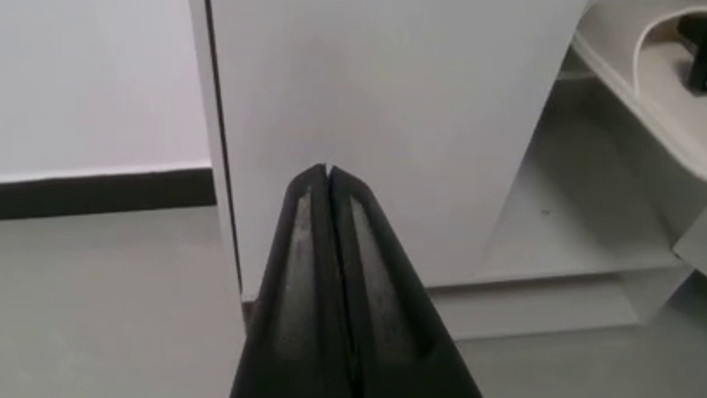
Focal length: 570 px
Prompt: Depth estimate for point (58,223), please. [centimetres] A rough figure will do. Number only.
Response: 66

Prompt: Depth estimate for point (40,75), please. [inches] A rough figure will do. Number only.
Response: 21

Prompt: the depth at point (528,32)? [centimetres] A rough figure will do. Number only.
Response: 34

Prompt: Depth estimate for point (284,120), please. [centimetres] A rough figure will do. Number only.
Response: 35

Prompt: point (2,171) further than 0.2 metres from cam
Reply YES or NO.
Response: YES

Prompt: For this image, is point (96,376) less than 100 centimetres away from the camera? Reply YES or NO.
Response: YES

